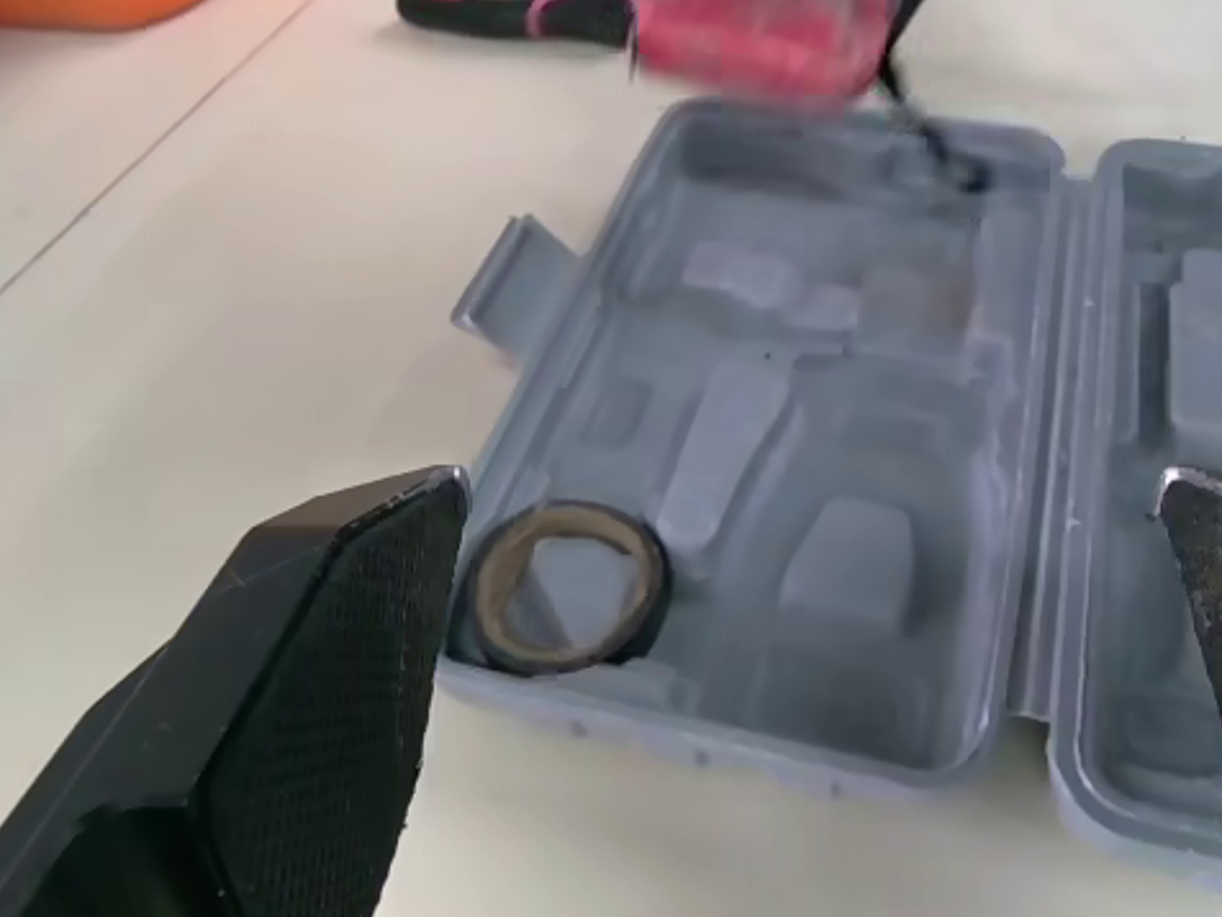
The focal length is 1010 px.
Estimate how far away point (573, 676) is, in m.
0.20
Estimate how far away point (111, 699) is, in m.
0.06
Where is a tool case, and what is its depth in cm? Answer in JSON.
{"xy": [894, 404], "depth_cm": 24.8}
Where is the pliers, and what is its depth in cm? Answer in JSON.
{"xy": [594, 11], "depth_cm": 36.5}
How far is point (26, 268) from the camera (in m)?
0.31
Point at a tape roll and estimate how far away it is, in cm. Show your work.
Position in the image: (501, 563)
Edges: (470, 601), (668, 568)
Apparent span = sqrt((668 - 470)^2 + (601 - 568)^2) = 201 px
Actual span: about 4.2 cm
Depth = focal length * actual span / apparent span = 1010 * 4.2 / 201 = 21.1 cm
